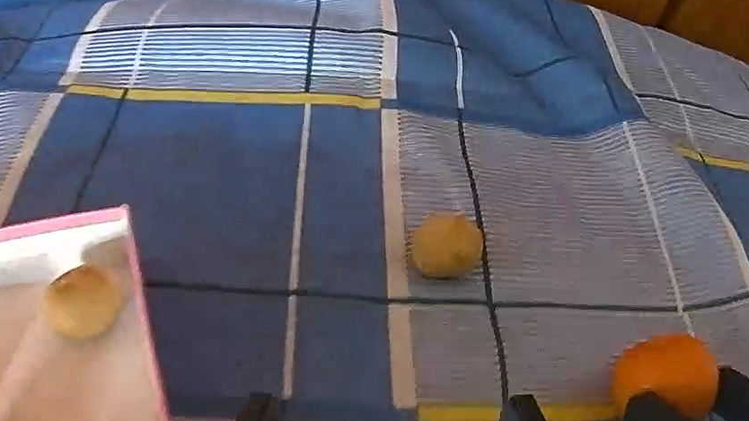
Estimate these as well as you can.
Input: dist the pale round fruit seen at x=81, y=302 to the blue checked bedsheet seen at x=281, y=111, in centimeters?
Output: 13.5 cm
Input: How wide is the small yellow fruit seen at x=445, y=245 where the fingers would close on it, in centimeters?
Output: 2.8 cm
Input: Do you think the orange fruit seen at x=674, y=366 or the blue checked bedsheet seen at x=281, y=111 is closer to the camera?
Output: The orange fruit
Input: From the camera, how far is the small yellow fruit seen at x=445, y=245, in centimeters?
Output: 20.6 cm
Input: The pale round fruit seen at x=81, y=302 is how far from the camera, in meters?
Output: 0.159 m
